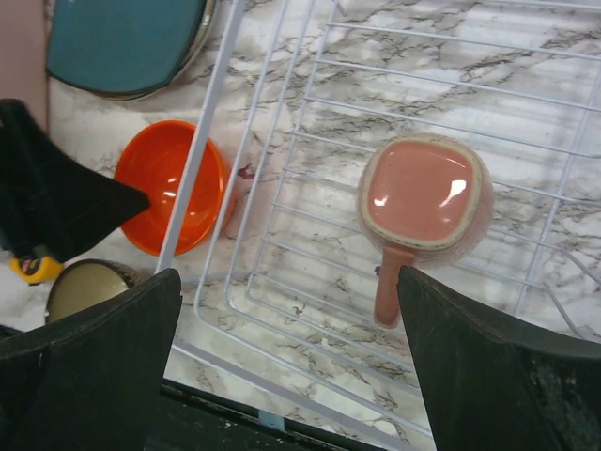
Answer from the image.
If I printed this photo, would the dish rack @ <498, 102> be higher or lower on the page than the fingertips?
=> higher
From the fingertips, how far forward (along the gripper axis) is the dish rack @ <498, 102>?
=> roughly 16.4 cm
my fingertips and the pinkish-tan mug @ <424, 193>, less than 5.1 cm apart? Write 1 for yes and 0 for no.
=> 0
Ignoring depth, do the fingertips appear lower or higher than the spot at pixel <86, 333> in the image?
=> higher
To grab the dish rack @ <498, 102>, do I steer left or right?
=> right
